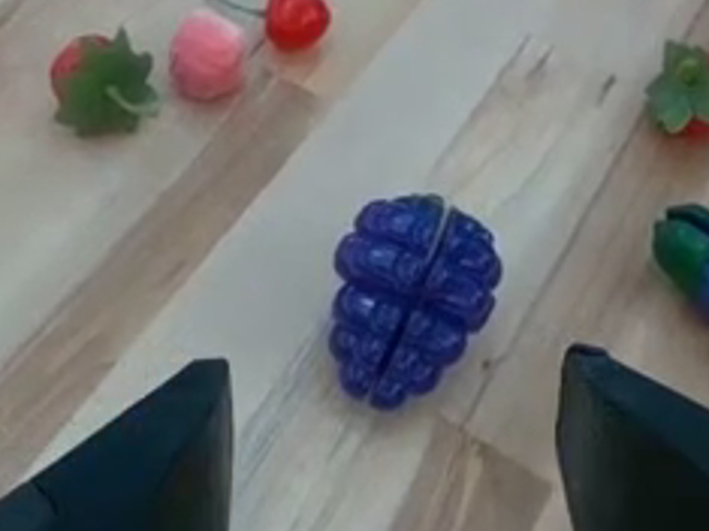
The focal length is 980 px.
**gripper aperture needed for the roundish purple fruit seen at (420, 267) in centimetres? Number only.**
4.5

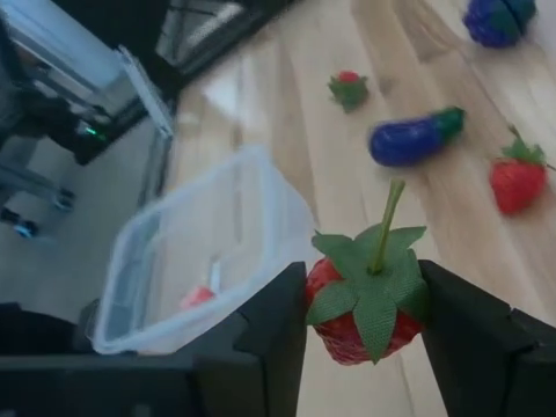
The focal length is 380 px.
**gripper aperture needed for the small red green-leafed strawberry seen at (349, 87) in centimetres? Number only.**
3.5

